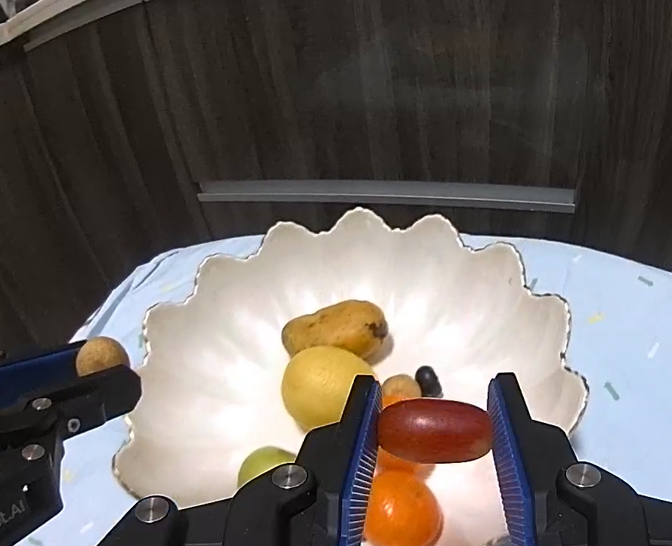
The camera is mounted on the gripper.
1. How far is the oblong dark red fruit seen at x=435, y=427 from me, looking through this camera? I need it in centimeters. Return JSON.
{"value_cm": 10.6}
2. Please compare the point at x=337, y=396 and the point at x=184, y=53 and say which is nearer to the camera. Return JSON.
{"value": "point at x=337, y=396"}
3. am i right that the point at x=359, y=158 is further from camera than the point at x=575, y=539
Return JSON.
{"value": true}
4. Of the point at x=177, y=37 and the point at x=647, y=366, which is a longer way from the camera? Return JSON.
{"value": "point at x=177, y=37"}
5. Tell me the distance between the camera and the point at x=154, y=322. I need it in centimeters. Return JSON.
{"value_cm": 31.4}
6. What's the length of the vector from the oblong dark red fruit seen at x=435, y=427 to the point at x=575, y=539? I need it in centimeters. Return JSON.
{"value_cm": 4.9}
